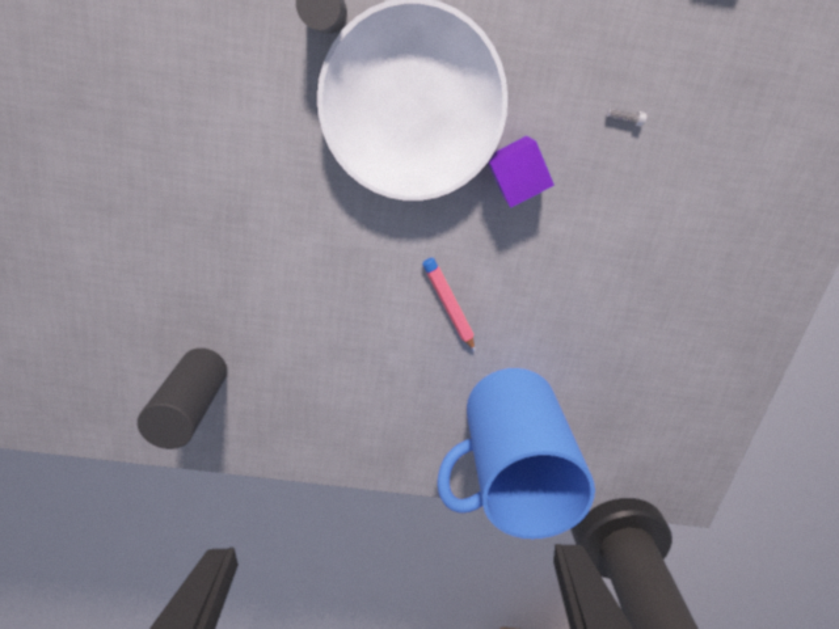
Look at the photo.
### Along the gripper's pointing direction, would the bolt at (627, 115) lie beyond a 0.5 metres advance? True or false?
false

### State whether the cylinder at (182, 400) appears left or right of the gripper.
left

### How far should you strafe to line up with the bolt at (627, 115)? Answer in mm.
right: 149 millimetres

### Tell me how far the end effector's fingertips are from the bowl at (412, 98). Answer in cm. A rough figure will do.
32 centimetres

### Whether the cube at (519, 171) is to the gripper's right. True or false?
true

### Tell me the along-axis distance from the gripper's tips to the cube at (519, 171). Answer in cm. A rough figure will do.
28 centimetres

